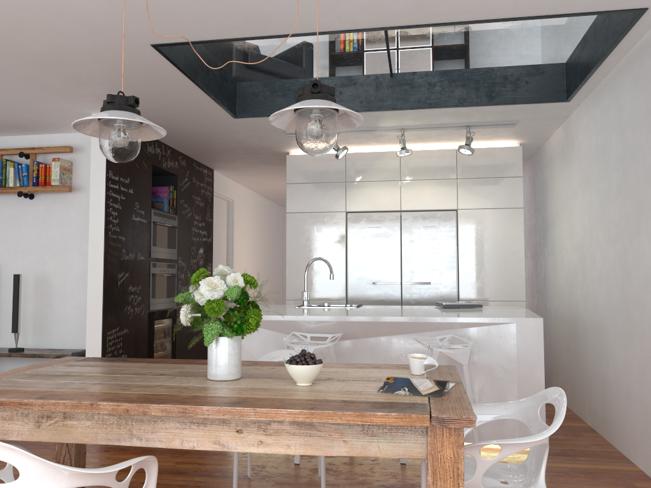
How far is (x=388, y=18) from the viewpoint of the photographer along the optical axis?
2.99 metres

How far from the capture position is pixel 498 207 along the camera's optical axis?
5586 millimetres

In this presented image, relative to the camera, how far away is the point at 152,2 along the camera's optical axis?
111 inches

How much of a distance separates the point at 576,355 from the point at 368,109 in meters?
2.66

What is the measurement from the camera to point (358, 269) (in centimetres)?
579

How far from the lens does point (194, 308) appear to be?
2.17 meters

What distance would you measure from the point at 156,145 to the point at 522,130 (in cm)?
351

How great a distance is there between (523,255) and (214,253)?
12.7 feet

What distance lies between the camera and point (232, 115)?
4.73m

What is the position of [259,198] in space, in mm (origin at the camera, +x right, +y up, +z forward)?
(-1076, 736, 9134)

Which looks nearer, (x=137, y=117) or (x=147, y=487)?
(x=147, y=487)

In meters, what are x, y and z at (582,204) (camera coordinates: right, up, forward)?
(2.03, 0.31, 4.44)

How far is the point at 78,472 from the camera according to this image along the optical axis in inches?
59.8

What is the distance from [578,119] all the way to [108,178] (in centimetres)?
386

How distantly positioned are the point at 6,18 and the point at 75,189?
2.47 metres

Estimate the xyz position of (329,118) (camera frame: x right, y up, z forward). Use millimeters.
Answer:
(16, 480, 2156)

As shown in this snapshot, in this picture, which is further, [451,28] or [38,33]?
[451,28]

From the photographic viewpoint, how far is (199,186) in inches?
261

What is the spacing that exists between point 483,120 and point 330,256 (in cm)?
202

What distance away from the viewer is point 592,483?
310 centimetres

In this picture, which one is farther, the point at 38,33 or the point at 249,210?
the point at 249,210

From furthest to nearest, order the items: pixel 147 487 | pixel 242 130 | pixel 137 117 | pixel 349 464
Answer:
pixel 242 130
pixel 349 464
pixel 137 117
pixel 147 487

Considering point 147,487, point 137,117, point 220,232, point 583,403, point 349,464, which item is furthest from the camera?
point 220,232
